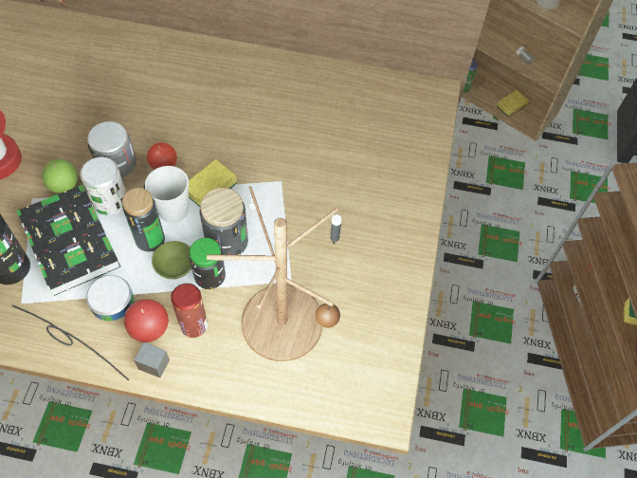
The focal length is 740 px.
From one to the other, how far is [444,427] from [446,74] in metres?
1.07

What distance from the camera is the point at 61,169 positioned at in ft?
4.97

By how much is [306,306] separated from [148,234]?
1.110 ft

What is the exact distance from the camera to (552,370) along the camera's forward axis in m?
2.32

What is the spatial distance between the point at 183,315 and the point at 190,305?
32 mm

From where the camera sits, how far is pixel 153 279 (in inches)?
57.80

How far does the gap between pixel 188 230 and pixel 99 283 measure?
0.21 meters

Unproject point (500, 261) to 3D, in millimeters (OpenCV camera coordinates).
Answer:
(618, 76, 2507)

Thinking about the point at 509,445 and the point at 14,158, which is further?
the point at 509,445

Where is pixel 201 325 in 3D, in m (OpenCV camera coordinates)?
(-0.218, 0.162, 1.377)

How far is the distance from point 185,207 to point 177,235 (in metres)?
0.06

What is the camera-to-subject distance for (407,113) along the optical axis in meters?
1.71

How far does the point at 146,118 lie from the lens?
1.67m

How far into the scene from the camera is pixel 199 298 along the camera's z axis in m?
1.31

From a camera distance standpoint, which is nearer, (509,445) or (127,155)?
(127,155)

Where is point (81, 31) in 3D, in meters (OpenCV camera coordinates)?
(-0.574, -0.503, 1.797)

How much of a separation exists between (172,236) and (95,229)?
15.4 cm

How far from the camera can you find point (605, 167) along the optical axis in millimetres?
2723

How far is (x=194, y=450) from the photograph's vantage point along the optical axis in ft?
7.07

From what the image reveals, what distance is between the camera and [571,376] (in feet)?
7.53
